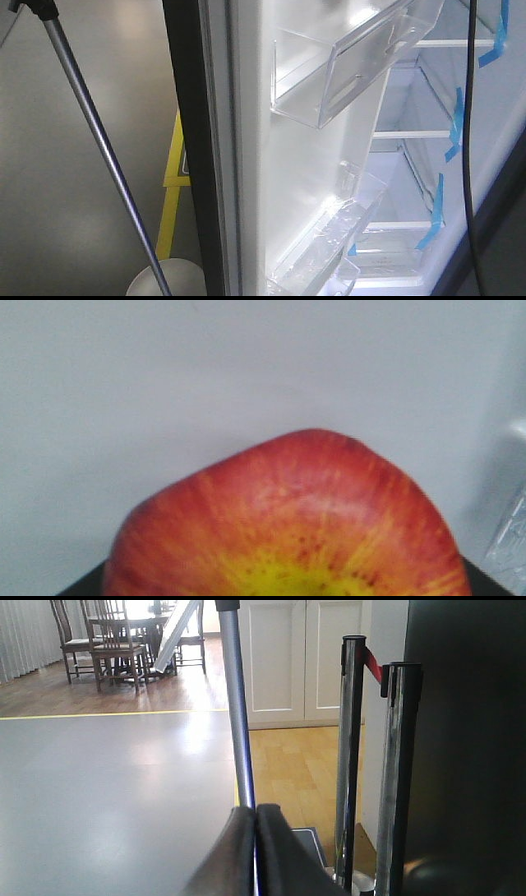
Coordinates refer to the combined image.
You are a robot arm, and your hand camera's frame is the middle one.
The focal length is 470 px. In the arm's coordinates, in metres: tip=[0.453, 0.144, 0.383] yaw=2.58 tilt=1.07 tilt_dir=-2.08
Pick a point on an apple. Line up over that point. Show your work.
Apple: at (292, 567)
Where the gripper would land: (293, 566)
Error right in the picture ≈ 0.001 m
Error up in the picture ≈ -0.019 m
Picture right, in the arm's axes = (cos(yaw), sin(yaw)) = (cos(2.58), sin(2.58)) = (-0.846, 0.533)
Picture up, in the arm's axes = (-sin(yaw), cos(yaw)) = (-0.533, -0.846)
Move = error right × picture right + error up × picture up = 0.001 × (-0.846, 0.533) + (-0.019) × (-0.533, -0.846) = (0.009, 0.017) m
New position = tip + move = (0.453, 0.144) + (0.009, 0.017) = (0.462, 0.161) m
Distance to move = √(0.009² + 0.017²) = 0.019 m
Lined up before the move (within 0.02 m)? 0.019 < 0.02, so yes
